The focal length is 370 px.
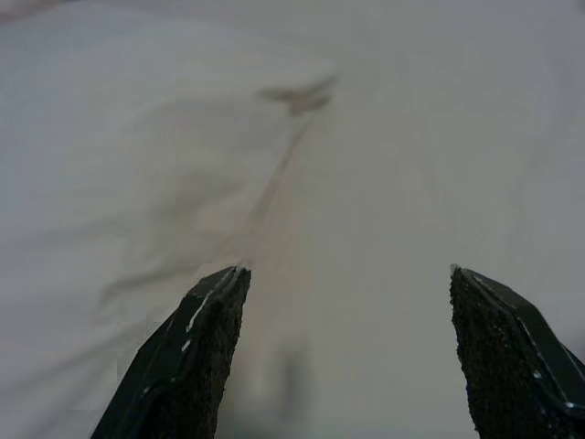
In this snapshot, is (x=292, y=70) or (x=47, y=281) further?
(x=292, y=70)

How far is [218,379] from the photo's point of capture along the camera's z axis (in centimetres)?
8.9

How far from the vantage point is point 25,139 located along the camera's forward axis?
0.919 feet

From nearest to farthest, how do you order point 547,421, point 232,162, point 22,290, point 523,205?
point 547,421 → point 22,290 → point 232,162 → point 523,205

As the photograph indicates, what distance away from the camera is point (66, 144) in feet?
0.914

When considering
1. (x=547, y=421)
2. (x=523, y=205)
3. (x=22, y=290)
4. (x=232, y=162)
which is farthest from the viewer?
(x=523, y=205)

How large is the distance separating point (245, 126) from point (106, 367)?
222 millimetres

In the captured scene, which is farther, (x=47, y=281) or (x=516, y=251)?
(x=516, y=251)

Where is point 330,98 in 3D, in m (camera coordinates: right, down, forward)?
(0.045, -0.159, 0.487)

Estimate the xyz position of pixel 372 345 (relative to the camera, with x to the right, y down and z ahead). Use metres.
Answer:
(0.067, 0.111, 0.329)

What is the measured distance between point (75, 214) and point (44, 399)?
0.115 m

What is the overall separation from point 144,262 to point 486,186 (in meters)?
0.368

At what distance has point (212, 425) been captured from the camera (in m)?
0.088

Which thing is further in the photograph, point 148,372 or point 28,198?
point 28,198

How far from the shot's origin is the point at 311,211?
0.407 metres

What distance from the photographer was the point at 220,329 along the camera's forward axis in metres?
0.091

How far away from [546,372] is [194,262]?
0.882ft

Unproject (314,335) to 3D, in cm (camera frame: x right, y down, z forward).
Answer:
(1.7, 10.4, 33.5)

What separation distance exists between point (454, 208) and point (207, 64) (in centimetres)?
29.5

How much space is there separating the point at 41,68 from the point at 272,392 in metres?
0.342

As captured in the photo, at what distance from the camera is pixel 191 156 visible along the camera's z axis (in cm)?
30.8

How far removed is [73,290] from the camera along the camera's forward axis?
237 mm

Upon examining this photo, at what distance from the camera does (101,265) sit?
0.248 m
